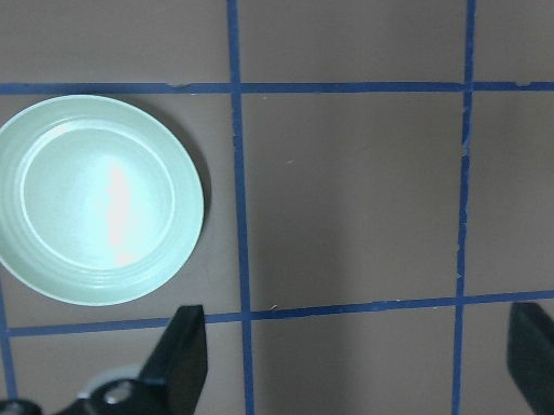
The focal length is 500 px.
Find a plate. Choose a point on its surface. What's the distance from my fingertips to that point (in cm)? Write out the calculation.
Where the fingertips would meet: at (356, 315), depth ≈ 15.9 cm
Plate: at (89, 196), depth ≈ 47.8 cm
Ahead = object depth - fingertip depth = 47.8 - 15.9 = 31.9 cm
Right of the fingertips ≈ -23.0 cm
Down from the fingertips ≈ -3.5 cm
Distance = √(ahead² + right² + down²) = √(31.9² + (-23.0)² + (-3.5)²) = 39.5 cm
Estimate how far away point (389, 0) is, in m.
0.500
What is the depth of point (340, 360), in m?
0.558
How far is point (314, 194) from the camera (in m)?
0.520
